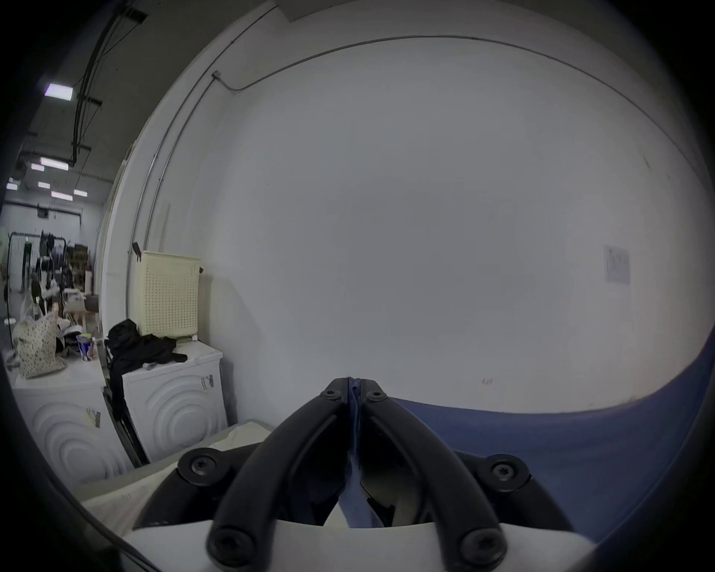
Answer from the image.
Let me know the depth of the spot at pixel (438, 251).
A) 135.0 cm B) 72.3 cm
B
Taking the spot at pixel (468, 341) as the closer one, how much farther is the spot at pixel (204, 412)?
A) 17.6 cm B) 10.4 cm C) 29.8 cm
B
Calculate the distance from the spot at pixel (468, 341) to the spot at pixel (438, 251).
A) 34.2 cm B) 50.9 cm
A
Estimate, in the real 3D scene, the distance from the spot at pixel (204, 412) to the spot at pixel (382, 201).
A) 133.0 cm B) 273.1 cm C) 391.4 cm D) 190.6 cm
A
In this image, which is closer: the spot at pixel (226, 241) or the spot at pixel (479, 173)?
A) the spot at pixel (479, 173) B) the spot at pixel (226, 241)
A
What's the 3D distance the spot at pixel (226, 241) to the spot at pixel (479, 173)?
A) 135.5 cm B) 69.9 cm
A
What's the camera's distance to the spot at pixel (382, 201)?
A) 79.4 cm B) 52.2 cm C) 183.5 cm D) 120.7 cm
A
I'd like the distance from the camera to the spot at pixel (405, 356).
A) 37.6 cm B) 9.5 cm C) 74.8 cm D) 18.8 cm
C
